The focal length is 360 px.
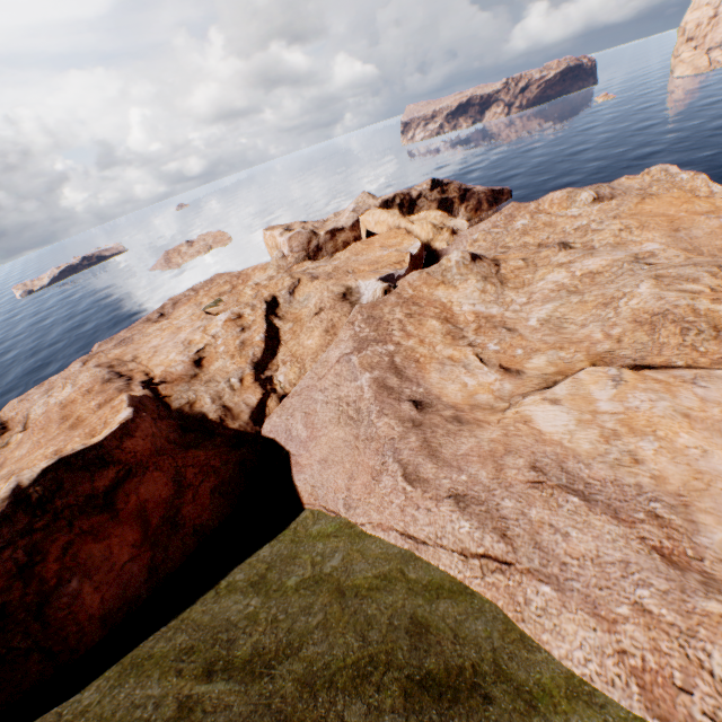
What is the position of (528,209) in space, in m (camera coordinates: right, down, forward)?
(23.48, -21.27, 50.59)

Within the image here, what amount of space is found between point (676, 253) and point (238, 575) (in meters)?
35.0

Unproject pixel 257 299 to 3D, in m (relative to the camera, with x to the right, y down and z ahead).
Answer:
(-12.38, -7.38, 43.31)

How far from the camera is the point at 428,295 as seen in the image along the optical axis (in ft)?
108

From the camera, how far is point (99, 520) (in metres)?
16.1

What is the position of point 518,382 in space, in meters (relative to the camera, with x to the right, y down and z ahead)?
(9.45, 1.32, 21.67)

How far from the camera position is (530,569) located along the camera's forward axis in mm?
12742

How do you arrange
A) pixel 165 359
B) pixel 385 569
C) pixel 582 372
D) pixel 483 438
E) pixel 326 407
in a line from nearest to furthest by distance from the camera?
pixel 385 569
pixel 483 438
pixel 582 372
pixel 326 407
pixel 165 359

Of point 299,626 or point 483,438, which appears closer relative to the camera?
point 299,626

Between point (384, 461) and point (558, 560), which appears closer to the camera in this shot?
point (558, 560)

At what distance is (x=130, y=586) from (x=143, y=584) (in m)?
0.76

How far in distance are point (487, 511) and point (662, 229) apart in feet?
95.9

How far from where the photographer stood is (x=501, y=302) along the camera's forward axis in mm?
29719

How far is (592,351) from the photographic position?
21.7m

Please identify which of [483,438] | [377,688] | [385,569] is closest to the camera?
[377,688]

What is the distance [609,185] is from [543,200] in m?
9.53

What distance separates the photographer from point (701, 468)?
45.5 ft

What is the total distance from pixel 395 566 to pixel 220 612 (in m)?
6.92

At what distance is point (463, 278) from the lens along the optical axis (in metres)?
33.1

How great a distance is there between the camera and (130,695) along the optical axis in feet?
34.5

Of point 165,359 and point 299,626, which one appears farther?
point 165,359

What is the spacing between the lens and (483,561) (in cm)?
1354

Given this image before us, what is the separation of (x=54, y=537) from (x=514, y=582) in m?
17.8
